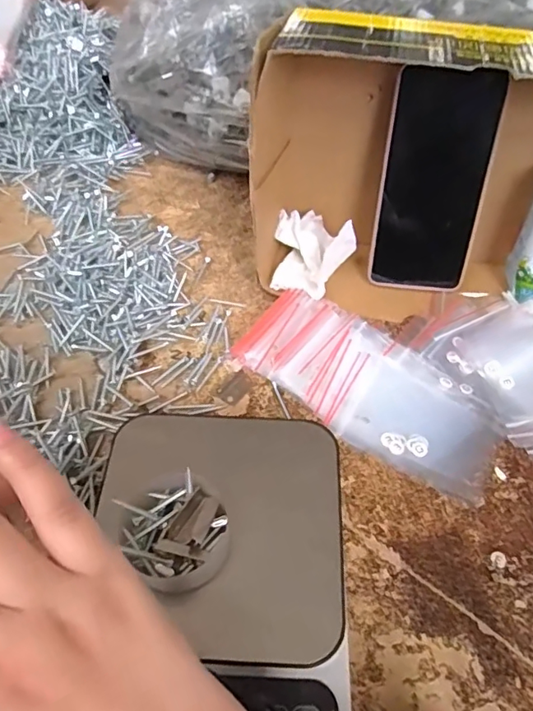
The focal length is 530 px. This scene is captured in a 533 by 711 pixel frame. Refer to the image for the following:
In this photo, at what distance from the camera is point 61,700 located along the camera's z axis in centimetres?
14.5

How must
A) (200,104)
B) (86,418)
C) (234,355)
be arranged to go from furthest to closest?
1. (200,104)
2. (234,355)
3. (86,418)

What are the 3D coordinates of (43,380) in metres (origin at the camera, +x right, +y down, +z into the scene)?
(-0.163, 0.019, 0.390)

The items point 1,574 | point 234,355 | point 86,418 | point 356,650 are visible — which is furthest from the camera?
point 234,355

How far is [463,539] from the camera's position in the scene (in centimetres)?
32.6

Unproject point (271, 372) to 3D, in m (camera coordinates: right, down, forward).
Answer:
(0.003, 0.012, 0.385)

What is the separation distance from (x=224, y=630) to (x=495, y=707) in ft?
0.485

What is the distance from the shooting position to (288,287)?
1.439ft

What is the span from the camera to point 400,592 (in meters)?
0.306

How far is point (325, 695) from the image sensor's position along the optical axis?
0.840 ft

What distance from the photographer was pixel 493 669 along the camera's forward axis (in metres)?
0.281

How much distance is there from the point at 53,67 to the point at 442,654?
2.047 feet

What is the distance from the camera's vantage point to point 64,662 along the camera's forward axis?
5.85 inches

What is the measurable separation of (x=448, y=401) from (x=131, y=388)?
0.234 m

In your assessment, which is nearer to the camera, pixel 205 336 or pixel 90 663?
pixel 90 663

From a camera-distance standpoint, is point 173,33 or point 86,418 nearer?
point 86,418

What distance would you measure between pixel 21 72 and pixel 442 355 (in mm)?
503

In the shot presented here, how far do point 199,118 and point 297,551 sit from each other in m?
0.363

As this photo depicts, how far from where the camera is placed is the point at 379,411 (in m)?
0.374

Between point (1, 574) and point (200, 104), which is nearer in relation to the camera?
point (1, 574)

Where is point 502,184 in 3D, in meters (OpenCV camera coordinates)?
(0.190, -0.137, 0.429)

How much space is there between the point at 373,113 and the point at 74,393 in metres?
0.314

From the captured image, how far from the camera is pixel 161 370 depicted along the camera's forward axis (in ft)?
1.319
